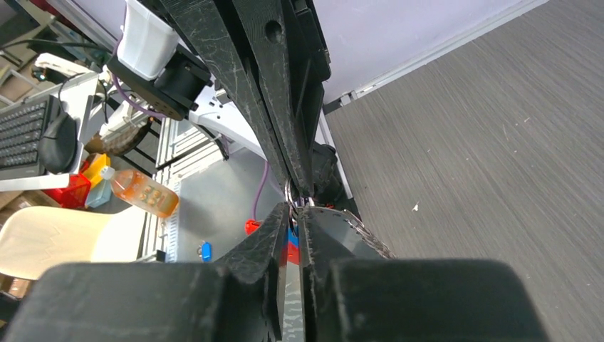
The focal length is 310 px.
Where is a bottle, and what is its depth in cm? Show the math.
Pixel: (134, 188)
Opposite edges: (101, 171), (175, 208)
Span in pixels = √((175 − 101)² + (208 − 171)²) = 83 px
Real span ≈ 20.0 cm
Distance from the camera = focal length × real span ÷ span in pixels = 310 × 20.0 ÷ 83 = 74.7 cm
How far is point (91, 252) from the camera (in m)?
1.573
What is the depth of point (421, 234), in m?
0.523
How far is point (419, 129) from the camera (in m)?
0.625
